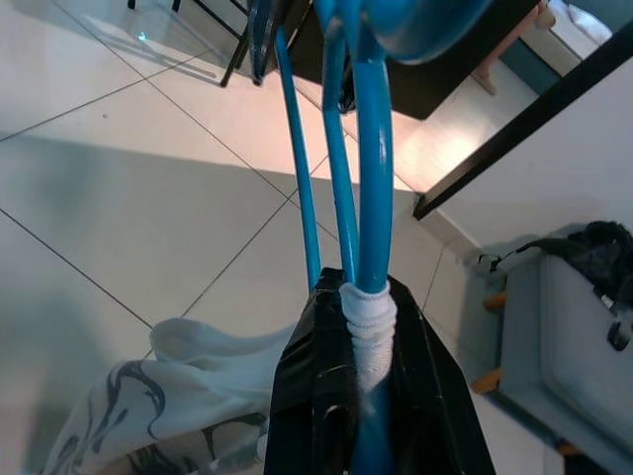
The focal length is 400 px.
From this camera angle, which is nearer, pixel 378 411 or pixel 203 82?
pixel 378 411

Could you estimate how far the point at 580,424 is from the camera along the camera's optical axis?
89.5cm

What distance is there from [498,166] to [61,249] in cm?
111.1

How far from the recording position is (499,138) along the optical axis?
1.151m

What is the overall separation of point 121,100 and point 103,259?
1.473 feet

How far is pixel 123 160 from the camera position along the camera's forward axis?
0.936m

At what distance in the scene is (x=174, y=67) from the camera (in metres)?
1.171

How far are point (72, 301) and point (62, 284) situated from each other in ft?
0.129

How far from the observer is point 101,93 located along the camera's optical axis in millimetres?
1002

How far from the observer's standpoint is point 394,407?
0.070 m

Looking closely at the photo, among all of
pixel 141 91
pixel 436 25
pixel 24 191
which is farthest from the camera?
pixel 141 91

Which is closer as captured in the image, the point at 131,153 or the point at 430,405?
the point at 430,405

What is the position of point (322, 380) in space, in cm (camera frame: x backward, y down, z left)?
(-6.4, 2.4, -0.1)

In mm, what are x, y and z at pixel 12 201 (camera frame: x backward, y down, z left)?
(-796, -64, 608)

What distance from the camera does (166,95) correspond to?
1.102 m

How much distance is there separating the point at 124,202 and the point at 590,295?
115.2cm

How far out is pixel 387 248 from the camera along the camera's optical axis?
0.068 metres

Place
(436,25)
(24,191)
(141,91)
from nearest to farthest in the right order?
(436,25), (24,191), (141,91)

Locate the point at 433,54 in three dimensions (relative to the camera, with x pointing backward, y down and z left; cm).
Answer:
(-6.1, -2.8, -1.8)

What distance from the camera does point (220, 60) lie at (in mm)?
1283

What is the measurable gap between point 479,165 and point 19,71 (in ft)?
3.940
